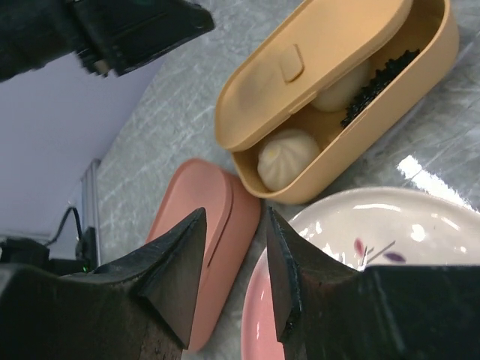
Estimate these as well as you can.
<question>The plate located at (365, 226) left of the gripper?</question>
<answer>no</answer>
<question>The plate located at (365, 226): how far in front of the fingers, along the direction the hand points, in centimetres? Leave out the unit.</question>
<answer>2.5</answer>
